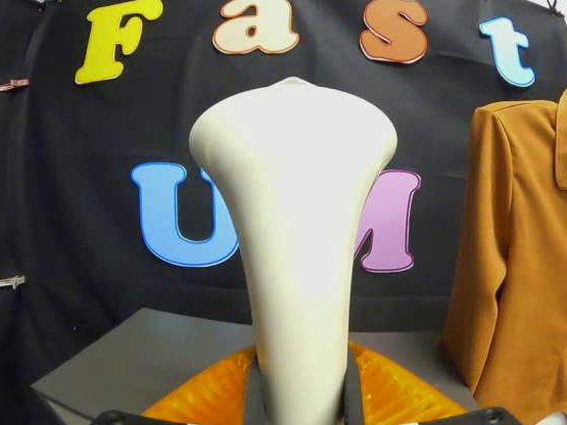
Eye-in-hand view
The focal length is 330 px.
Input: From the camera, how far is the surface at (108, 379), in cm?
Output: About 31.6cm from the camera.
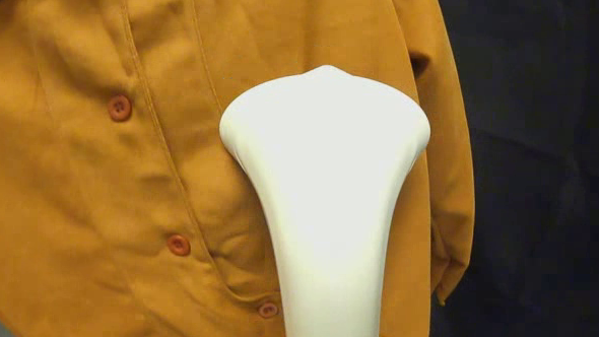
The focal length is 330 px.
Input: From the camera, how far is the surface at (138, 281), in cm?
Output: About 19.2cm from the camera.
